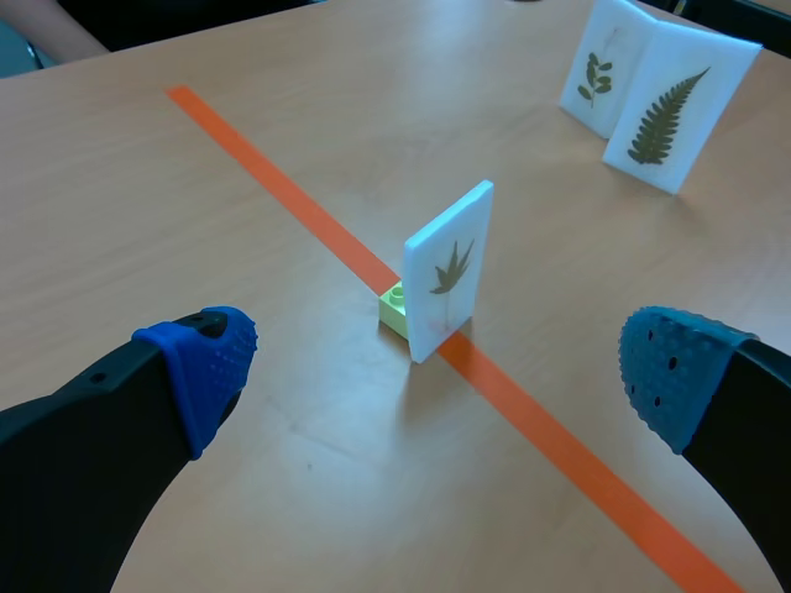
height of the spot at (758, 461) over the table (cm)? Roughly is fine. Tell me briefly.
It's 15 cm up.
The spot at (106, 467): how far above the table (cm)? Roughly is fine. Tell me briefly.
It's 15 cm up.
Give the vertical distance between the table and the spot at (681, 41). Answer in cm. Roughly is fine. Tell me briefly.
It's 9 cm up.
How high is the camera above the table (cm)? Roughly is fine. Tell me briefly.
It's 23 cm up.
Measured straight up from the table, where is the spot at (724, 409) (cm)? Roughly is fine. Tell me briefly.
Its height is 15 cm.
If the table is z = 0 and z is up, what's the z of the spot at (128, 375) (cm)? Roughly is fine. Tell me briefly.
Its height is 16 cm.
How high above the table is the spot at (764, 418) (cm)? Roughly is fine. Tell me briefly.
It's 16 cm up.
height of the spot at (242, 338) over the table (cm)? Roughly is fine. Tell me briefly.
It's 14 cm up.
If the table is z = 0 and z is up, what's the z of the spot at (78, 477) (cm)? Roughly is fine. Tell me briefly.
Its height is 16 cm.
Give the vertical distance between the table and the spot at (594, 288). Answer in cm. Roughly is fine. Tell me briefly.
It's 0 cm up.
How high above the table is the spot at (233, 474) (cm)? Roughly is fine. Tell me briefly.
Its height is 0 cm.
